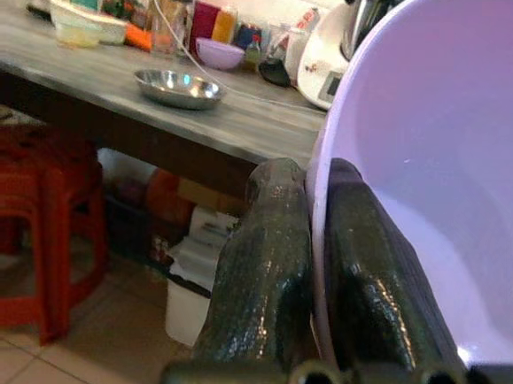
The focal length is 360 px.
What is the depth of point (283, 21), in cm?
112.7
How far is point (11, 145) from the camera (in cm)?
84.5
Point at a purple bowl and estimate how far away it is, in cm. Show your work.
Pixel: (219, 56)
Endpoints: (197, 49), (240, 61)
Span in the image = sqrt((240 - 197)^2 + (61 - 49)^2) = 45 px
True span: about 12.3 cm
Distance = focal length * true span / span in the image = 360 * 12.3 / 45 = 98.4 cm
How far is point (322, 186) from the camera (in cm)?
7.2
